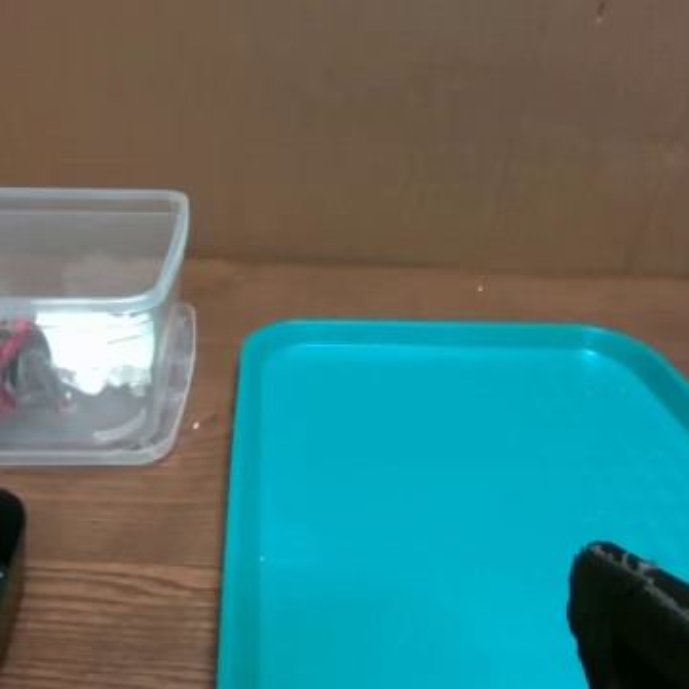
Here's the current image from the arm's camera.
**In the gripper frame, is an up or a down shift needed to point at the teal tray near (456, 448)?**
Down.

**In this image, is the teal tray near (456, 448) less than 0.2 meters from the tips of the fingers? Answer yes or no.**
No.

